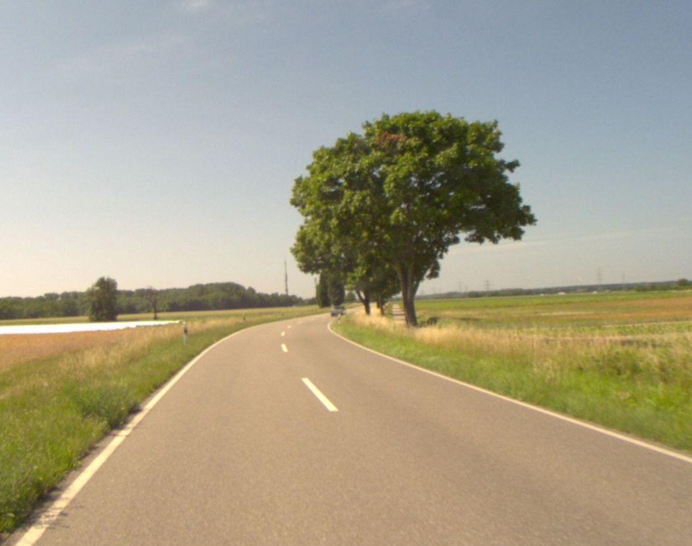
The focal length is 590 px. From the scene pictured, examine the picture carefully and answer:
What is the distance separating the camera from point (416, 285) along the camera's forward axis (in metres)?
29.9

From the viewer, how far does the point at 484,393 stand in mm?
11437

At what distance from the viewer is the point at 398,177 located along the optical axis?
83.1ft

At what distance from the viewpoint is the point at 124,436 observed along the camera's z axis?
7.28 meters

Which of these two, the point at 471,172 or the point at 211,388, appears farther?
the point at 471,172

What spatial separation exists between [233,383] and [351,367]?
4.11 m

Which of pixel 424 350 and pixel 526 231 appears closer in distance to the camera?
pixel 424 350

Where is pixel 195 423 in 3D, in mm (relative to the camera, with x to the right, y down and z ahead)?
(-2243, 2219, 8404)

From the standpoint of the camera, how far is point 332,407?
31.8 feet

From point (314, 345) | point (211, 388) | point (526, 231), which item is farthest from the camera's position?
point (526, 231)

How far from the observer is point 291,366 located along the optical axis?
16.1m

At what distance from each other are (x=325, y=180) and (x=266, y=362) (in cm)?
1250

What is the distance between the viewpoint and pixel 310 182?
28367 mm

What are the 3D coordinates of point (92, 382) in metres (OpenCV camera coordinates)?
(-5.75, 2.47, 12.44)

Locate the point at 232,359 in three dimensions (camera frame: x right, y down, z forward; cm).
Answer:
(-356, 268, 1787)

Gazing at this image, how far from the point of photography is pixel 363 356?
64.3ft

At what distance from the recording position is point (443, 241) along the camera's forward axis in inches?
1181

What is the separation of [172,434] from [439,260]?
24261 mm

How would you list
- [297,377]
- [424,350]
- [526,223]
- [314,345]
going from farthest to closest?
[526,223] > [314,345] > [424,350] > [297,377]

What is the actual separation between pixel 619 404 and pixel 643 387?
1.79m

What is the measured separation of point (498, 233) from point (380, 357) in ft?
45.3

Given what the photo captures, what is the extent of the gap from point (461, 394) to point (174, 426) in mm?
5452

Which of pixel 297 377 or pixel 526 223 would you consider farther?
pixel 526 223
